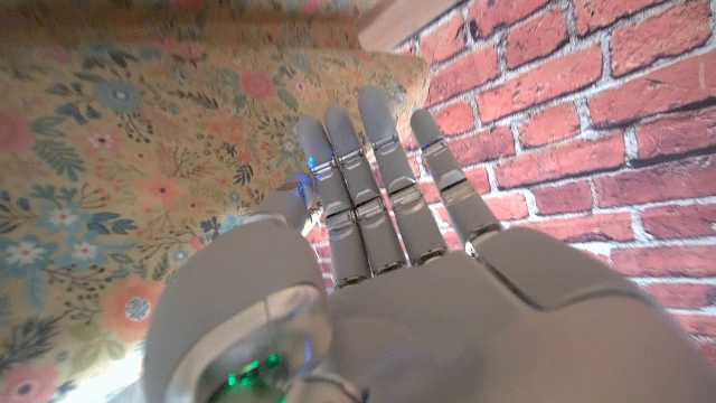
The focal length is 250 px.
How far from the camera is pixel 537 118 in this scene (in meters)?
0.450

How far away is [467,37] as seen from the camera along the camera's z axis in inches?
18.12

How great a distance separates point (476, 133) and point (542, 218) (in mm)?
209

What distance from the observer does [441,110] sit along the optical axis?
531 mm

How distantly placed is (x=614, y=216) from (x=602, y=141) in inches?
5.16

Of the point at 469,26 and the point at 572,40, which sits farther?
the point at 469,26

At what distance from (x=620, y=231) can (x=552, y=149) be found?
0.597 ft

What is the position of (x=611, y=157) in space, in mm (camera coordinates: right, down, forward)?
(434, -78, 418)

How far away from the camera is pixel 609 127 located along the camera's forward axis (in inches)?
15.95

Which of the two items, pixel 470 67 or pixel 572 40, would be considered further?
pixel 470 67

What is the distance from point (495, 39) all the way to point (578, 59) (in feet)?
0.425

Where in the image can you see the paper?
[112,168]

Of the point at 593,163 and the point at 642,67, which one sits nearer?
the point at 642,67

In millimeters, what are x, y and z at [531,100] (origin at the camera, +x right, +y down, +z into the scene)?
(321, -177, 445)

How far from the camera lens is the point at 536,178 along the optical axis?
48.7 cm

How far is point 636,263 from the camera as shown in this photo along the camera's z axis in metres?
0.458

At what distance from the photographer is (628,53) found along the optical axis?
36.5 centimetres

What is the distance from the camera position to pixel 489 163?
1.712 feet
